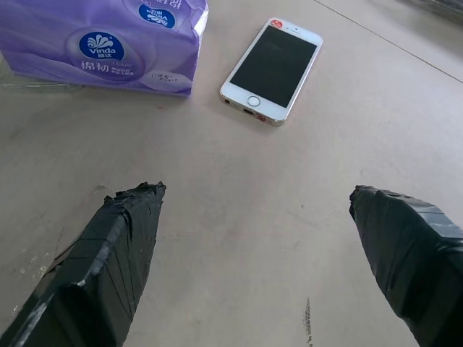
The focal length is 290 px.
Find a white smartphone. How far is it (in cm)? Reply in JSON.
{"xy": [262, 87], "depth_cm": 22.6}
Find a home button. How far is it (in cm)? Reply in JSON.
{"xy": [255, 101], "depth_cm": 21.9}
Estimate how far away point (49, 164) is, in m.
0.178
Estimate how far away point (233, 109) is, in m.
0.218
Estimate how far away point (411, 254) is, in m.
0.067
